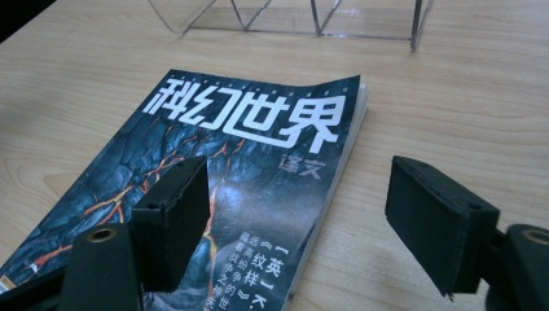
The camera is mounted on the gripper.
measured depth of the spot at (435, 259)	7.5 cm.
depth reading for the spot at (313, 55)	23.6 cm.
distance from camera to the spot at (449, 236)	6.9 cm.
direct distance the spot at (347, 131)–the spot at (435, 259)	9.9 cm.
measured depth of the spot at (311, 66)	22.9 cm.
